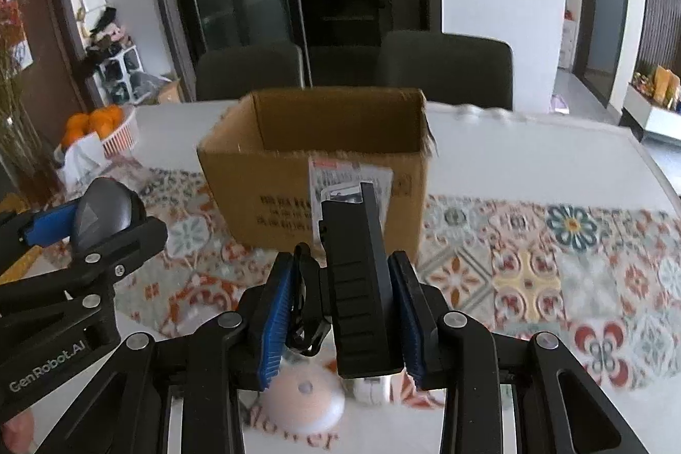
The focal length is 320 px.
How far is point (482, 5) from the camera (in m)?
1.15
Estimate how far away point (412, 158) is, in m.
0.26
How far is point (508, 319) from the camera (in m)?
0.28
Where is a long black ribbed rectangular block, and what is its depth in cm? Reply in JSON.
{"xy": [357, 273], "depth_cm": 9.9}
